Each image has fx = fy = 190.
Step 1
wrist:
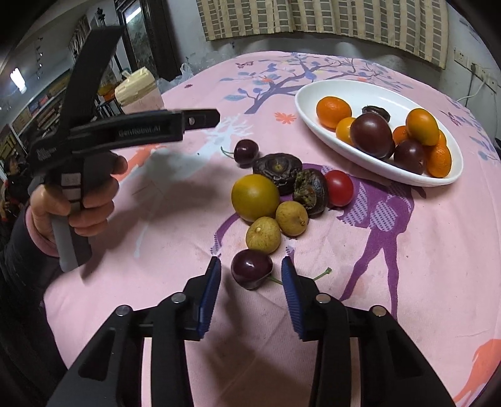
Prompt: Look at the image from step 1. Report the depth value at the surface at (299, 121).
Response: 23.7 centimetres

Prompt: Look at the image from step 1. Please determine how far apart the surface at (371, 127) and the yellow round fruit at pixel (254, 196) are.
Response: 11.5 centimetres

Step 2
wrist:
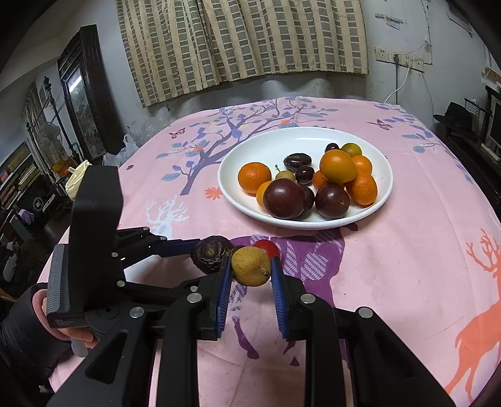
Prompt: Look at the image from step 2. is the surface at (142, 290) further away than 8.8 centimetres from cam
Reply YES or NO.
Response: YES

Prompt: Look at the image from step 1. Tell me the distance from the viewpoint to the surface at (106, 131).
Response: 8.5 centimetres

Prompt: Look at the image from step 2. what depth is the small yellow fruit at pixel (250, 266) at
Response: 11.3 centimetres

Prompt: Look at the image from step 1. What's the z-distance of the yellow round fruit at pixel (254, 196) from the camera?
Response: 14.2 centimetres

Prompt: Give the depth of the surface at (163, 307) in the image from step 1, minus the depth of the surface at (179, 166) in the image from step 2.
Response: -32.4 centimetres

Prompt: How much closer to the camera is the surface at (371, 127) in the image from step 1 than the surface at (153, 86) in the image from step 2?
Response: 81.5 centimetres

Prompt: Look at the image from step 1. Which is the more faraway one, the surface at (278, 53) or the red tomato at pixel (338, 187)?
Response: The surface at (278, 53)

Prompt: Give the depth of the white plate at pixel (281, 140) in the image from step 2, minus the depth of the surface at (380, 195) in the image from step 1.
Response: 19.7 centimetres

